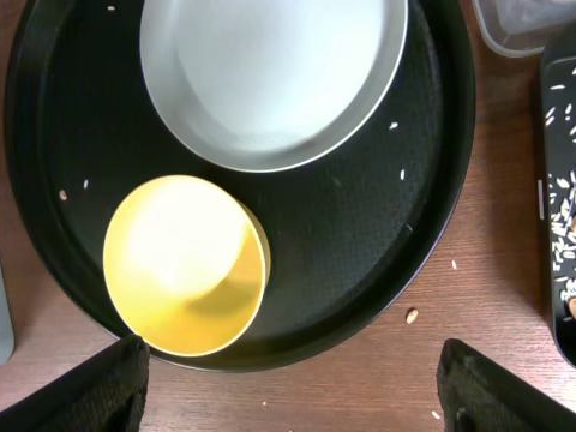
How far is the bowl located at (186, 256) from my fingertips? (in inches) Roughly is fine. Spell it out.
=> Nine inches.
